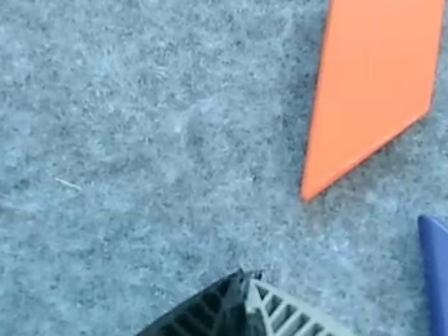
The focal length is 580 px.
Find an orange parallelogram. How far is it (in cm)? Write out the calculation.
Location: (381, 54)
Edges: (324, 44), (438, 61)
Size in the image = √((438 − 324)² + (61 − 44)²) = 115 px
Actual size ≈ 2.5 cm
Distance from the camera = focal length × actual size ÷ size in the image = 580 × 2.5 ÷ 115 = 12.6 cm
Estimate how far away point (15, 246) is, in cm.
13.3
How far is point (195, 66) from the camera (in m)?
0.14
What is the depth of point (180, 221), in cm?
13.3
